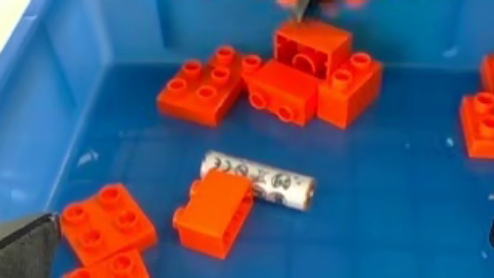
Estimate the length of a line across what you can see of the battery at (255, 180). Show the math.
Real span ≈ 4.7 cm
Opposite edges: (200, 165), (311, 195)
Span in pixels = √((311 - 200)² + (195 - 165)²) = 115 px
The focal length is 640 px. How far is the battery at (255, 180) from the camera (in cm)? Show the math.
Distance from the camera = focal length · real span / span in pixels = 640 · 4.7 / 115 = 26.2 cm
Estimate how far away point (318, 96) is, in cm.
28.0
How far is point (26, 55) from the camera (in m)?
0.251
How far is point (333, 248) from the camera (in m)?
0.242
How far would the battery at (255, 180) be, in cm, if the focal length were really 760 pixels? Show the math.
Distance from the camera = focal length · real span / span in pixels = 760 · 4.7 / 115 = 31.1 cm
